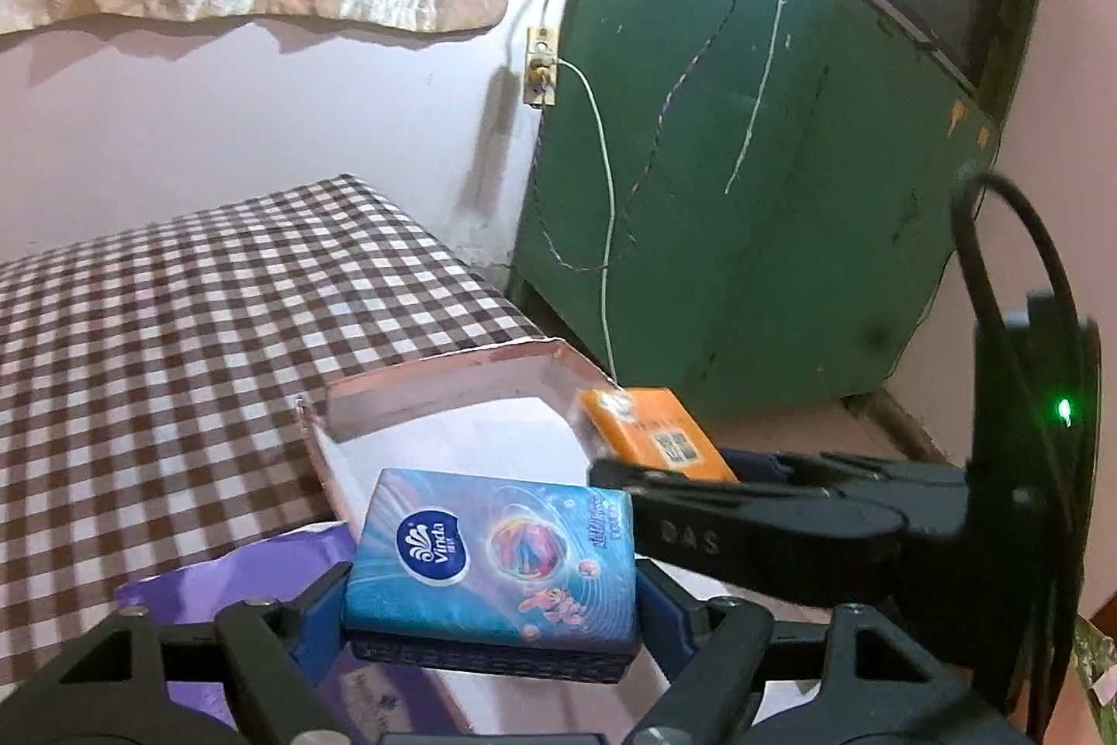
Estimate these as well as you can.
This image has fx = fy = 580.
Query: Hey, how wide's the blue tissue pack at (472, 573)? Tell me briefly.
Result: Looks like 6.7 cm.
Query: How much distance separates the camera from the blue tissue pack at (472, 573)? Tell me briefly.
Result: Approximately 13.3 cm.
